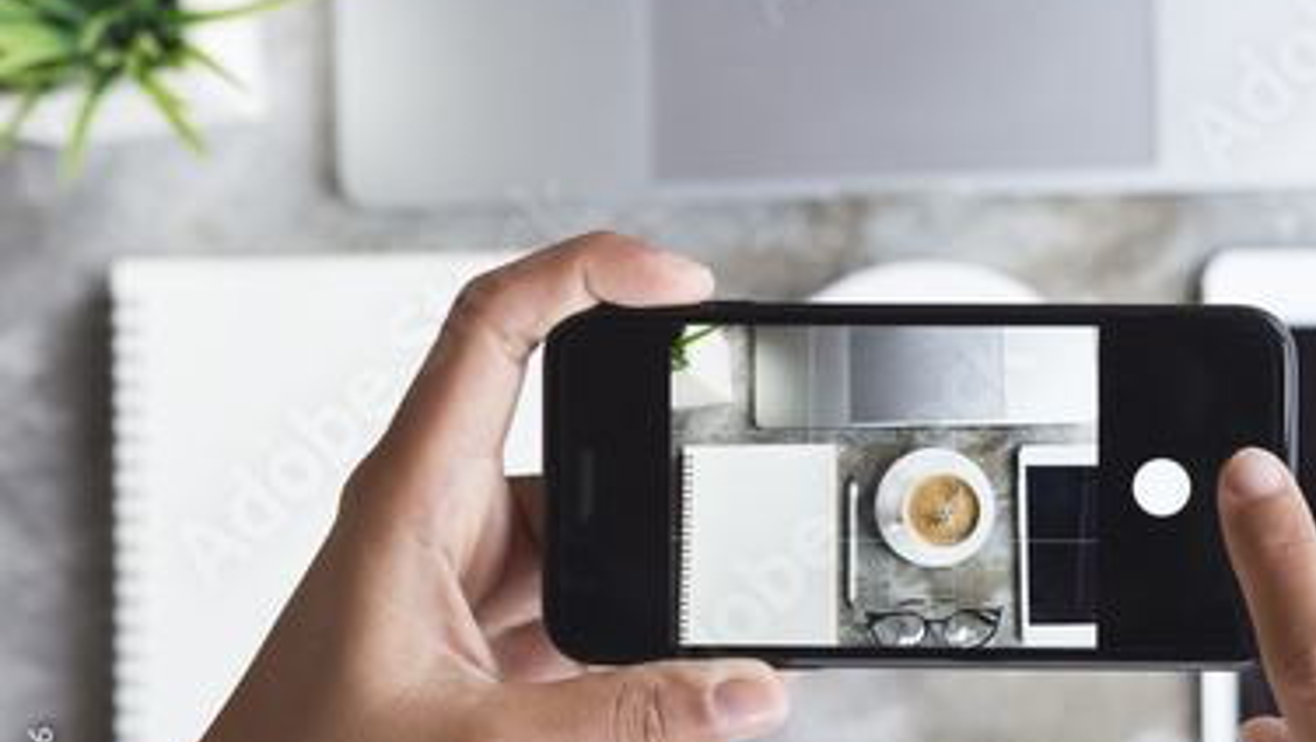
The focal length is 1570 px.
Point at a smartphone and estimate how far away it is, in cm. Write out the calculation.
Location: (901, 477)
Opposite edges: (551, 491), (1293, 456)
Size in pixels = sqrt((1293 - 551)^2 + (491 - 456)^2) = 743 px
Actual size ≈ 15.6 cm
Depth = focal length * actual size / size in pixels = 1570 * 15.6 / 743 = 33.0 cm
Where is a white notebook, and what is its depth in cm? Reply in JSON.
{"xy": [267, 509], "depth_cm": 45.1}
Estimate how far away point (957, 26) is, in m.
0.436
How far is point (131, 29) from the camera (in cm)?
43.3
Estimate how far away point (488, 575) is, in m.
0.371
